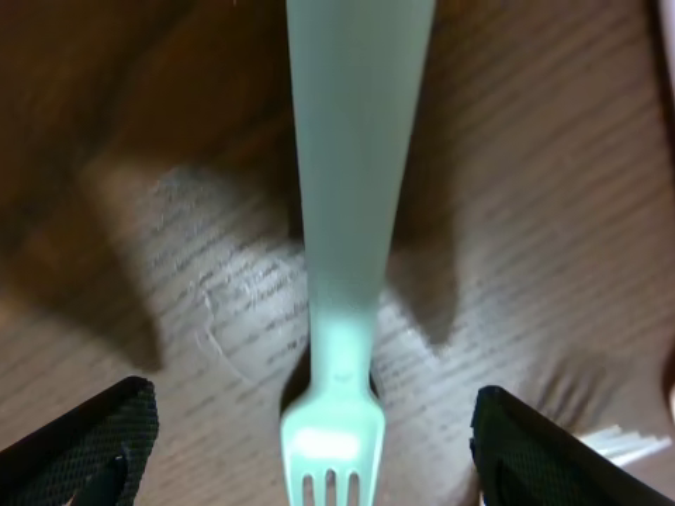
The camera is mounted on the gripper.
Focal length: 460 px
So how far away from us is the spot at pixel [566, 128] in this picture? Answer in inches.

3.4 in.

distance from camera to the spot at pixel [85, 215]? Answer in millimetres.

82 mm.

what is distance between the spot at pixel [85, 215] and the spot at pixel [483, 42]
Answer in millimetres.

77 mm.

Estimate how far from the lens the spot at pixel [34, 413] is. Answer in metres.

0.104 m.

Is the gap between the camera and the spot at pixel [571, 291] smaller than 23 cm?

Yes.

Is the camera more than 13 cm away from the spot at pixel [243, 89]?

No.

